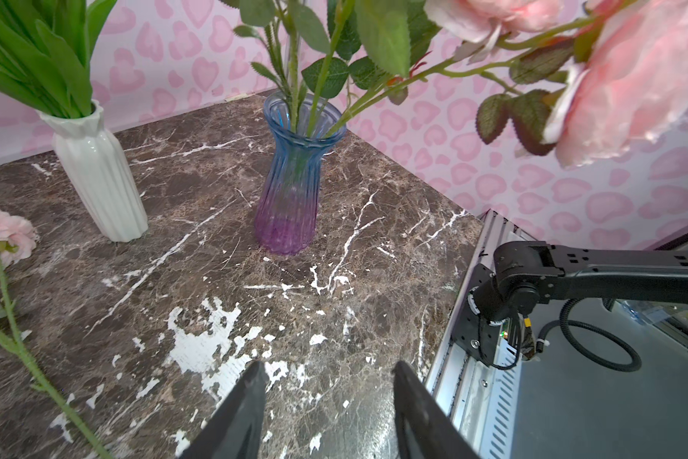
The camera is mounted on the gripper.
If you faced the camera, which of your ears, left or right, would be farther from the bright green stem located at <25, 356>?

left

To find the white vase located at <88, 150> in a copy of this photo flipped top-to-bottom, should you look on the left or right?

left

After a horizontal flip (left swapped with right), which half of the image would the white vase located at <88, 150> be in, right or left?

right

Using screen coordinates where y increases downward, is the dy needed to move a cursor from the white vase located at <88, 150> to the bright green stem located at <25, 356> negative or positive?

positive

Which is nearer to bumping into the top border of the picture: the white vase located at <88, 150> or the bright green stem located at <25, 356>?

the white vase

